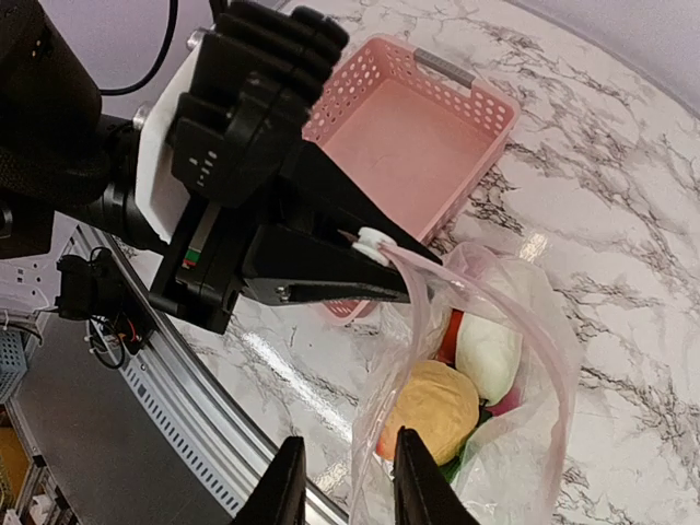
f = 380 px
Q: which of the spot at (x=431, y=244) and the spot at (x=163, y=73) does the camera see from farther away
a. the spot at (x=431, y=244)
b. the spot at (x=163, y=73)
A: b
Q: Which is farther out, the spot at (x=185, y=503) or the spot at (x=421, y=291)?
a. the spot at (x=421, y=291)
b. the spot at (x=185, y=503)
A: b
Q: Guess how far the spot at (x=541, y=30) is from the lens.
a. 665 millimetres
b. 429 millimetres
A: b
Q: Determine whether the spot at (x=225, y=88) is positioned farther from the camera than the spot at (x=321, y=351).
a. Yes
b. No
A: b
